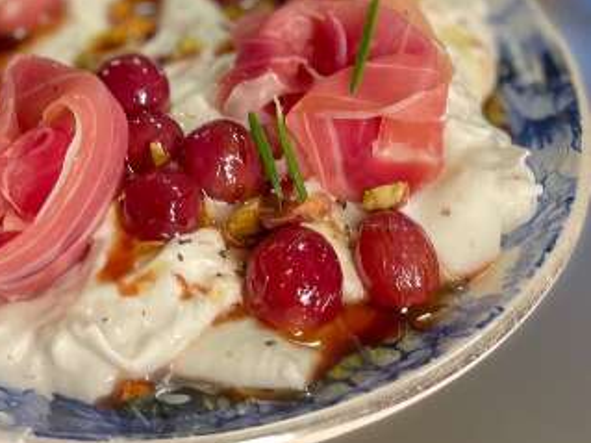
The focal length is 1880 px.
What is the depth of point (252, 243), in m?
0.390
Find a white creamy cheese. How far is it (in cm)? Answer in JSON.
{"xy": [82, 308], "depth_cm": 37.5}
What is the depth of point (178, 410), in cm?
36.5
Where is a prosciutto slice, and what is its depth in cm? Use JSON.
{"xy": [25, 182], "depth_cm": 38.4}
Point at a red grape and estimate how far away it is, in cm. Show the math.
Position in the image: (293, 280)
Opposite edges: (289, 225), (297, 330)
Apparent span = sqrt((297 - 289)^2 + (330 - 225)^2) = 105 px
Actual span ≈ 2.1 cm
Depth = focal length * actual span / apparent span = 1880 * 2.1 / 105 = 37.6 cm
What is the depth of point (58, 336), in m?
0.372
